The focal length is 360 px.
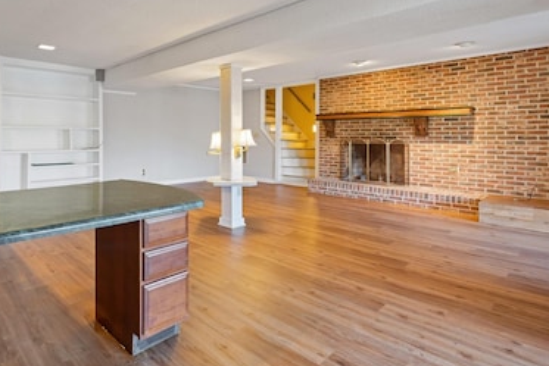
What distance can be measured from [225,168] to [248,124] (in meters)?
4.34

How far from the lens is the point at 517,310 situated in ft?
9.55

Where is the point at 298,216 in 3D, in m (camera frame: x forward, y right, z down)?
(5.38, 0.26, 0.44)

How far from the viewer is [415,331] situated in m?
2.51

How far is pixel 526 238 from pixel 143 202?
453 centimetres

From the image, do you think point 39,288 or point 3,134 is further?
point 3,134

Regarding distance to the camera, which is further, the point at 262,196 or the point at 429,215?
the point at 262,196

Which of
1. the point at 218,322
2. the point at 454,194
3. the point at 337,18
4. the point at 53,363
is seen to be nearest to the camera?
the point at 53,363

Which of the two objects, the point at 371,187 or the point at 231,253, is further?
the point at 371,187

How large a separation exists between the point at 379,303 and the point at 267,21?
2605 millimetres

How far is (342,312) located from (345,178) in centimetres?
490

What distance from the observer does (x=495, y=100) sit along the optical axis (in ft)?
19.1

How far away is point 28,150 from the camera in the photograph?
523 cm

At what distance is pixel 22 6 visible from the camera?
2754 mm

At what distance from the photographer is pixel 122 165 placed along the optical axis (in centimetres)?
693

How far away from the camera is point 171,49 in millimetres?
4512

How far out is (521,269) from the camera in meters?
3.73

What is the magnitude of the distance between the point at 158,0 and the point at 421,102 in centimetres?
493

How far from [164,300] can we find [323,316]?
1.10 m

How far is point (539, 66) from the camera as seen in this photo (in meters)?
5.47

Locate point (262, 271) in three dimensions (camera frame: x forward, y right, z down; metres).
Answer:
(3.28, -0.15, 0.75)

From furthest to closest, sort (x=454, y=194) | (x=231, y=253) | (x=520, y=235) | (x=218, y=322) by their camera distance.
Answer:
1. (x=454, y=194)
2. (x=520, y=235)
3. (x=231, y=253)
4. (x=218, y=322)

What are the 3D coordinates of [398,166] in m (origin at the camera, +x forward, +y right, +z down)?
(6.81, 2.05, -0.35)
